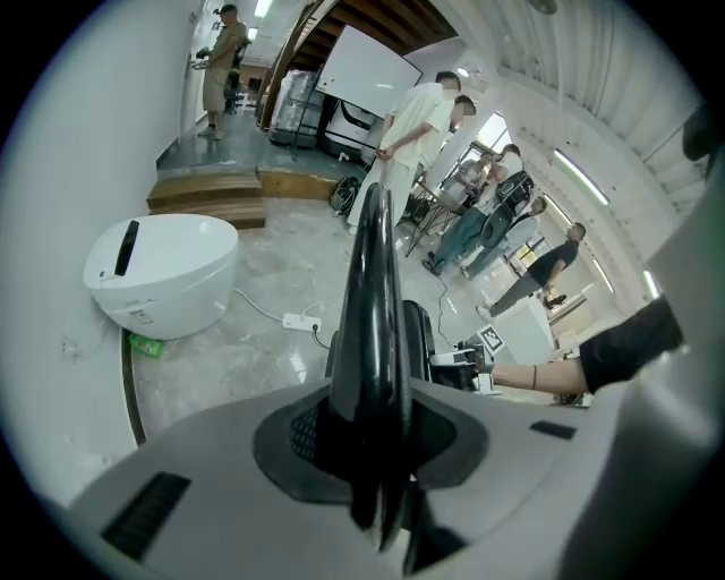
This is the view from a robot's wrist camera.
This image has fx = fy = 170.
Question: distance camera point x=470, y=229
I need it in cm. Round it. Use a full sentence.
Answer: Point x=470, y=229 has a depth from the camera of 157 cm.

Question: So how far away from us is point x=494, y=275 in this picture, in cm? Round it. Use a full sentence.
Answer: In this image, the depth of point x=494, y=275 is roughly 336 cm.

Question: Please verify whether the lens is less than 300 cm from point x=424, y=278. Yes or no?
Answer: Yes

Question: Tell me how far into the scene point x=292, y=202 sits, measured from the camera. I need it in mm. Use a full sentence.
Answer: The estimated depth of point x=292, y=202 from the camera is 1670 mm.

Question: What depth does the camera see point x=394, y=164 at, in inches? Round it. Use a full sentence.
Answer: Point x=394, y=164 appears at a camera distance of 46 in.

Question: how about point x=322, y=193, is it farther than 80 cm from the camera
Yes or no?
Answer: Yes

